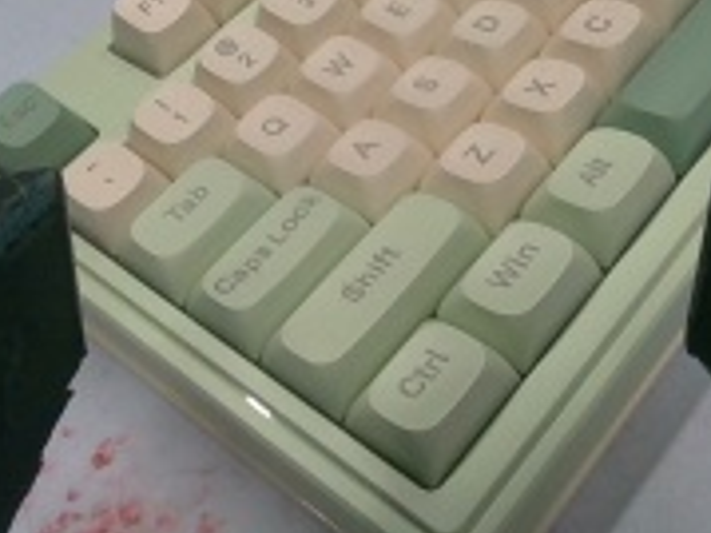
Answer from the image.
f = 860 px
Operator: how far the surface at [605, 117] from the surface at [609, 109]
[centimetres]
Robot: around 0.2 centimeters
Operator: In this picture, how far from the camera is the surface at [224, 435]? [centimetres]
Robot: around 15.3 centimeters
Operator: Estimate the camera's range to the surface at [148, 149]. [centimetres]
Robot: around 16.8 centimeters
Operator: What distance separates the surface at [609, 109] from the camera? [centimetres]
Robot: around 15.6 centimeters
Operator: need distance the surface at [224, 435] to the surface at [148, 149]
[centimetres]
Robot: around 5.8 centimeters
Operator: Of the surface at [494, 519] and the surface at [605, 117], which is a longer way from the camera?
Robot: the surface at [605, 117]
